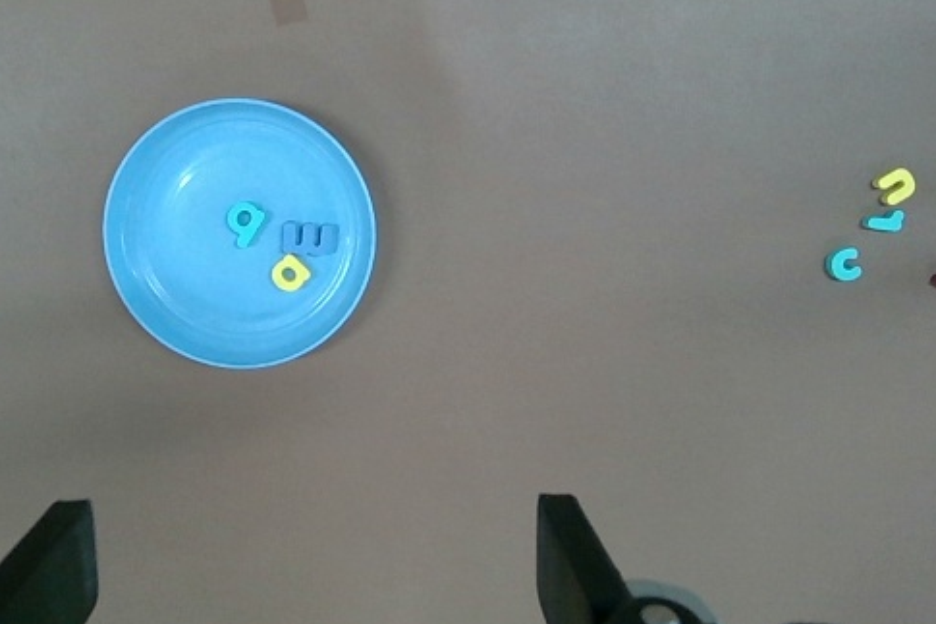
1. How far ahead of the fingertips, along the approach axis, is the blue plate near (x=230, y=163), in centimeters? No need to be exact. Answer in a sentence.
The along-axis distance from the fingertips to the blue plate near (x=230, y=163) works out to 40 centimeters.
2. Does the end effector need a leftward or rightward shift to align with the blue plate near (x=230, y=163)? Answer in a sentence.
Horizontally, the blue plate near (x=230, y=163) is offset from the gripper to the left.
